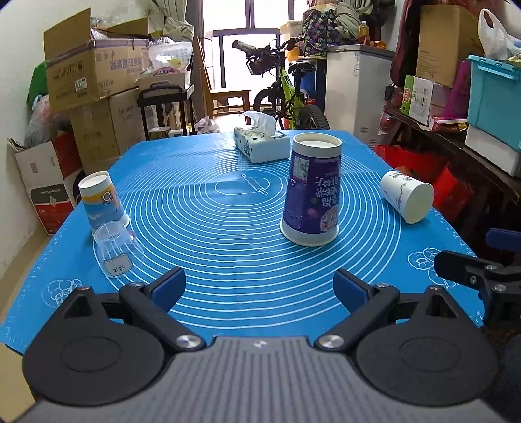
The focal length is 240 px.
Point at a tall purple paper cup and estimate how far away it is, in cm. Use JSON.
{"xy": [312, 189], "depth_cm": 25.9}
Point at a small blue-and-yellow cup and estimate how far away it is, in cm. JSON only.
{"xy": [103, 199], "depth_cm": 28.5}
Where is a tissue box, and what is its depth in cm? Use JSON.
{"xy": [261, 143], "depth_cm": 47.6}
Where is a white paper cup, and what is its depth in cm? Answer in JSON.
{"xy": [407, 196], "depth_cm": 29.9}
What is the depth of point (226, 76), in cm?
271.7
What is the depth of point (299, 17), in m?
2.294
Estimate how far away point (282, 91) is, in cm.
142.9
